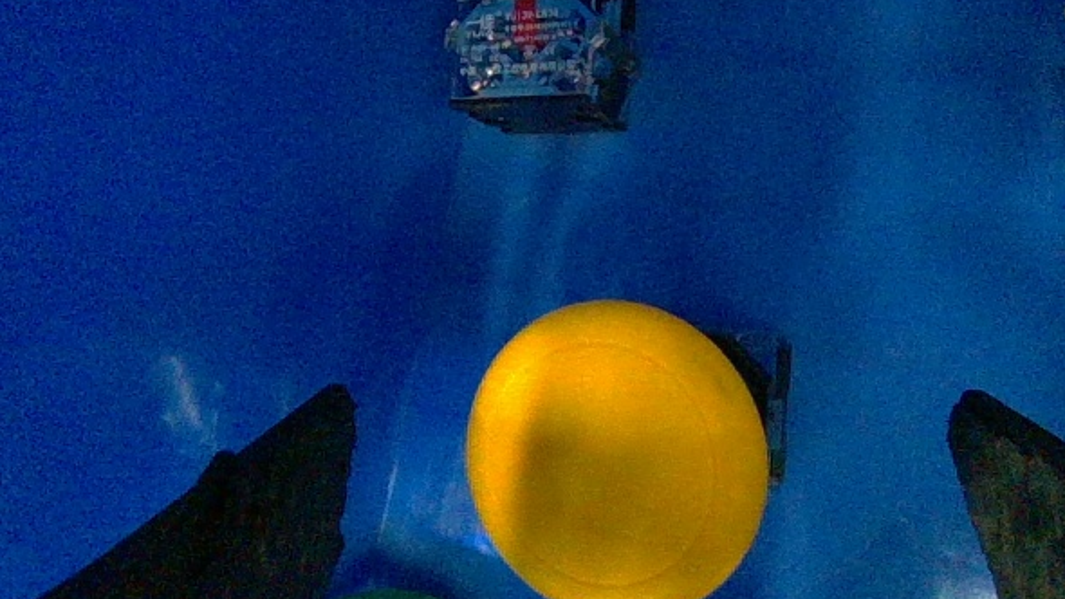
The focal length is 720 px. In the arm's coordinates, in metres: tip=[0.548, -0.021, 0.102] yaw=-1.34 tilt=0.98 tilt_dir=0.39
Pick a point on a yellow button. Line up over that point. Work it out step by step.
Yellow button: pixel (620, 459)
Where the gripper would land: (641, 400)
Offset right in the image ~ -0.001 m
Offset up in the image ~ -0.010 m
Image right, in the arm's axes = (cos(yaw), sin(yaw)) = (cos(-1.34), sin(-1.34)) = (0.229, -0.973)
Image up, in the arm's axes = (-sin(yaw), cos(yaw)) = (0.973, 0.229)
Move = offset right * image right + offset up * image up = -0.001 * (0.229, -0.973) + (-0.010) * (0.973, 0.229) = (-0.010, -0.001) m
Goal = tip + move = (0.548, -0.021) + (-0.010, -0.001) = (0.538, -0.022) m
Length of the move = sqrt((-0.010)**2 + (-0.001)**2) = 0.010 m
Lined up to begin with (within 0.02 m)? 0.010 < 0.02, so yes
